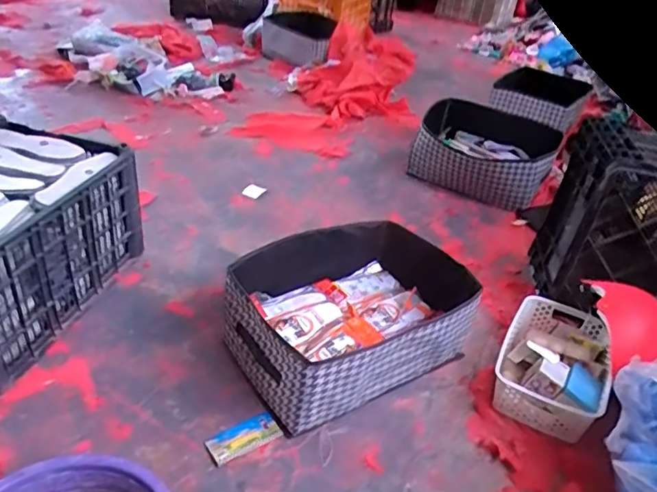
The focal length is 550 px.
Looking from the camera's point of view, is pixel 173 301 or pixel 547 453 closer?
pixel 547 453

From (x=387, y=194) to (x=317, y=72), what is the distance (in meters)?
0.82

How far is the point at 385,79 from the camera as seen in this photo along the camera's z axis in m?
2.56

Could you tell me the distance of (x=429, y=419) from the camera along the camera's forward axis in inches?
39.39

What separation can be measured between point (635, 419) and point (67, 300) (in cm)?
105.3

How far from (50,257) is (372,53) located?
84.15 inches

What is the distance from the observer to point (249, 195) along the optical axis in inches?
63.70

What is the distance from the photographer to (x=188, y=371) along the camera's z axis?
3.492 ft

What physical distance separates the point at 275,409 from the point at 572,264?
2.289 feet

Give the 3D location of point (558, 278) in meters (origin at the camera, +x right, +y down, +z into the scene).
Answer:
(0.506, 0.072, 1.207)

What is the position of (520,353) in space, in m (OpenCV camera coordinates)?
(0.387, 0.218, 1.109)

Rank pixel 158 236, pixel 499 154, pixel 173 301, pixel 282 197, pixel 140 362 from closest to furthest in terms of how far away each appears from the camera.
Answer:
pixel 140 362, pixel 173 301, pixel 158 236, pixel 282 197, pixel 499 154

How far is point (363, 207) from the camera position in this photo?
5.526 feet

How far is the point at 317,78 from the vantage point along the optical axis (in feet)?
7.49

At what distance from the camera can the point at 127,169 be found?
44.66 inches

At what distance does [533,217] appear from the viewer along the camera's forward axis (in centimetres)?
169.3

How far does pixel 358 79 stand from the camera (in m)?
2.26

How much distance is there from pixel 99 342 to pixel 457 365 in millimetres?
729

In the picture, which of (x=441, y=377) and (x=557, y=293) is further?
(x=557, y=293)

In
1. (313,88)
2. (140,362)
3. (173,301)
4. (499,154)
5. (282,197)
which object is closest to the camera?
(140,362)

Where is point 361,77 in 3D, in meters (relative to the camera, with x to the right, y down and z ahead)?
(0.135, -0.701, 2.275)

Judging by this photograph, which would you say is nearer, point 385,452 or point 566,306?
point 385,452

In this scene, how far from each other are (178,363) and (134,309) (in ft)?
0.62
